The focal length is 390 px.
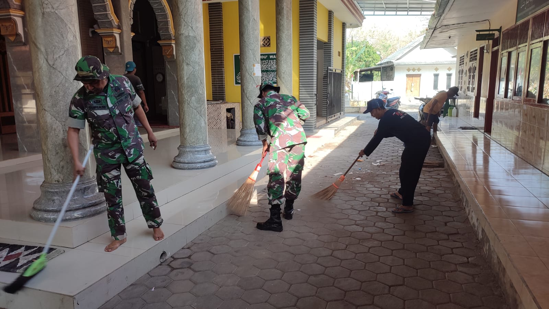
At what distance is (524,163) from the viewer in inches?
248

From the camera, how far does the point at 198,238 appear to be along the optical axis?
4238 mm

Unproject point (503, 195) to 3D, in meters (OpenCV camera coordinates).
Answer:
(2.64, 0.48, 4.52)

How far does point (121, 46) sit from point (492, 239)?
7440mm

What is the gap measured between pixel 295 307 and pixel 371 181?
160 inches

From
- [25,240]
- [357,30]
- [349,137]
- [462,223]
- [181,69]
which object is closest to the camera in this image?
[25,240]

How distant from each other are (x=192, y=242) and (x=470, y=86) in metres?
12.0

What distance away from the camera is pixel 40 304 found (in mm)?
2799

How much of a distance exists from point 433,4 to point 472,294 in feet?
55.9

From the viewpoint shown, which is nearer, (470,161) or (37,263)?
(37,263)

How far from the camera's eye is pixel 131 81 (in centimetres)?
729

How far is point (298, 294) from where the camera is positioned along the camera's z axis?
3.08 metres

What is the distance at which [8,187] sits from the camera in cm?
468

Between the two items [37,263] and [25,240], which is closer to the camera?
[37,263]

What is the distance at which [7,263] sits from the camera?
316cm

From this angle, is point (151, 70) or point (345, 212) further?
point (151, 70)

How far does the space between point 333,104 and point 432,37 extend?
4250 mm

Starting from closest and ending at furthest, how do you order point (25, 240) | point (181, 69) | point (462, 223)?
point (25, 240) < point (462, 223) < point (181, 69)

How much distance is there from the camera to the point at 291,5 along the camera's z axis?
968 centimetres

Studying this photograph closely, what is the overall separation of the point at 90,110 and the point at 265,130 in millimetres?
1897

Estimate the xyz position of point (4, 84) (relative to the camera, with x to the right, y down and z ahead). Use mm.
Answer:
(-6185, -1608, 9000)

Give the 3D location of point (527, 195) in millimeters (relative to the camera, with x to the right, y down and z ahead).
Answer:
(2919, 476, 4523)

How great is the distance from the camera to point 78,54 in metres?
3.72
